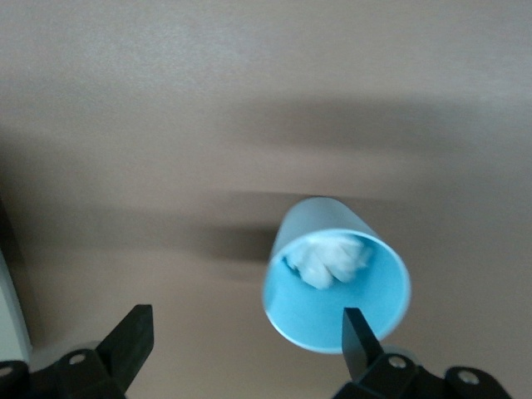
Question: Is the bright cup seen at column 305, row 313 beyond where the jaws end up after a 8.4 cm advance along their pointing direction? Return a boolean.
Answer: False

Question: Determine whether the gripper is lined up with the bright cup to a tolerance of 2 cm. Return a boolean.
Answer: False

